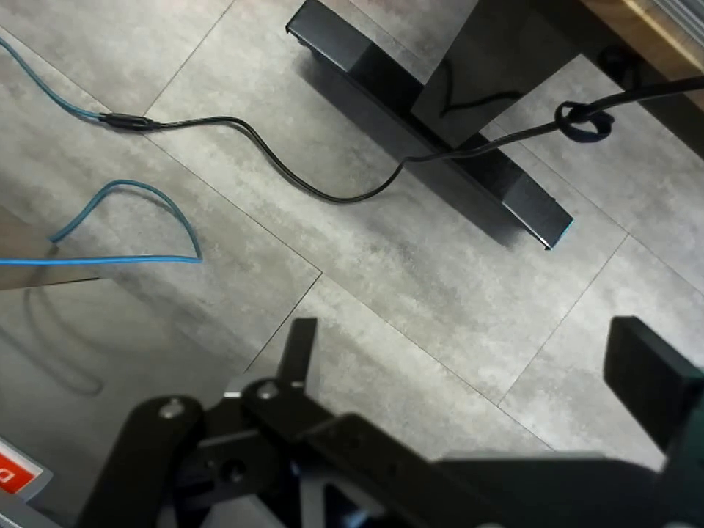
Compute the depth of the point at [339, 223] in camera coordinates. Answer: 110.0 centimetres
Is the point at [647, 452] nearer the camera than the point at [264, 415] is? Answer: no
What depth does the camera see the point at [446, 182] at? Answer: 110.8 centimetres
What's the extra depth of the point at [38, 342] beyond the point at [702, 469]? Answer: 51.3 centimetres
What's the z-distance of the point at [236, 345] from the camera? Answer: 109.7 centimetres
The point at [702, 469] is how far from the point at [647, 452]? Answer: 128.8 centimetres
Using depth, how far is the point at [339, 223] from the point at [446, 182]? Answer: 23.7 centimetres
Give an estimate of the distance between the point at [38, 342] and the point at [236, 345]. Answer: 52.0 centimetres
